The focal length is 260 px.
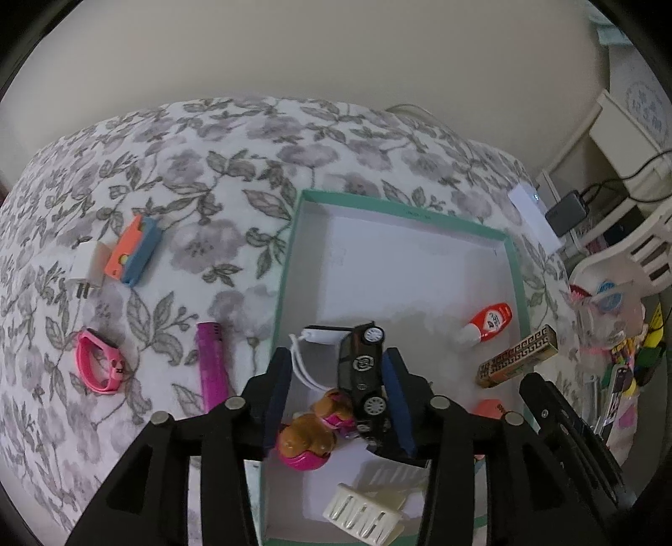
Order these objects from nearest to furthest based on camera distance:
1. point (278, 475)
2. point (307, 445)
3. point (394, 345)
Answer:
point (307, 445) → point (278, 475) → point (394, 345)

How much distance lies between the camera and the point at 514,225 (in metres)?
0.294

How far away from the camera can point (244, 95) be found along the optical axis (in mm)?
328

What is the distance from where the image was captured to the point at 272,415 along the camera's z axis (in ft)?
0.254

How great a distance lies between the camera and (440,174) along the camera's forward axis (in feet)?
0.992

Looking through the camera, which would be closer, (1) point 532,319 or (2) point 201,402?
(2) point 201,402

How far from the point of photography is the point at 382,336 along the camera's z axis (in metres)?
0.147

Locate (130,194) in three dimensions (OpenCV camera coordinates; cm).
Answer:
(-25.1, -11.6, 22.8)

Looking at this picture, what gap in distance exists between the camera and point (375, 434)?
4.73 inches

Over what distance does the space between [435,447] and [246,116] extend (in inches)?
16.36

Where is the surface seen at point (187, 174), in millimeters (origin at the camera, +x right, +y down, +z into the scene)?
(-174, -135, 247)

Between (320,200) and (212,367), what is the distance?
0.171 meters

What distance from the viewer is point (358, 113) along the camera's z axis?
1.094 ft

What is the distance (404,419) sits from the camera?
0.253 ft

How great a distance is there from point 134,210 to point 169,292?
128mm

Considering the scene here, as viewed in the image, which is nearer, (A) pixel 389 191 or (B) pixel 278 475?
(B) pixel 278 475

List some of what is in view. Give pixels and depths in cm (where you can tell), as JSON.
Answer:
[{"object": "black toy car", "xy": [363, 372], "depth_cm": 13.3}, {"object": "gold-patterned rectangular box", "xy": [519, 357], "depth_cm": 15.9}, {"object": "purple lighter", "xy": [212, 366], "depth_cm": 17.3}, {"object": "cream ribbed clip", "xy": [363, 513]}, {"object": "shallow teal-rimmed white cardboard tray", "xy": [510, 269], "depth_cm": 23.6}, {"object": "white cable", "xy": [300, 367]}]
